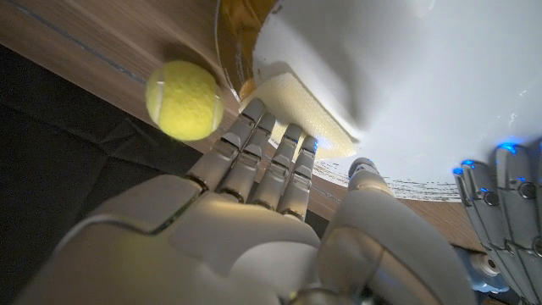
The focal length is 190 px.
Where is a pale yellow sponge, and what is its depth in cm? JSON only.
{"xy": [306, 107], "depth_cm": 12.9}
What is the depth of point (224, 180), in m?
0.10
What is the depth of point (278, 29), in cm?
10.6
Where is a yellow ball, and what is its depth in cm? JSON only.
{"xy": [184, 100], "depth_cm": 14.0}
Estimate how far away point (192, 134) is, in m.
0.15
